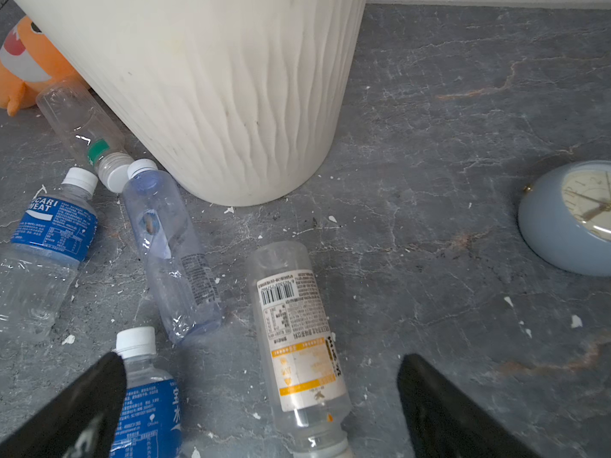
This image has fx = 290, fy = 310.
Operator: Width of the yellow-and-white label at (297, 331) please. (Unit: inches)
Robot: Around 1.8 in, I'd say.
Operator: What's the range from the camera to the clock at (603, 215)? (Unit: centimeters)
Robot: Close to 21.9 cm.
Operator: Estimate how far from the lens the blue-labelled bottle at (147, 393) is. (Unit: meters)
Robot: Approximately 0.208 m.
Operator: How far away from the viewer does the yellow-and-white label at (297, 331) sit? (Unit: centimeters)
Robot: The depth is 20.7 cm.
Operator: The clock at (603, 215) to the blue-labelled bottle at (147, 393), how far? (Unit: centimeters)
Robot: About 36.3 cm apart.
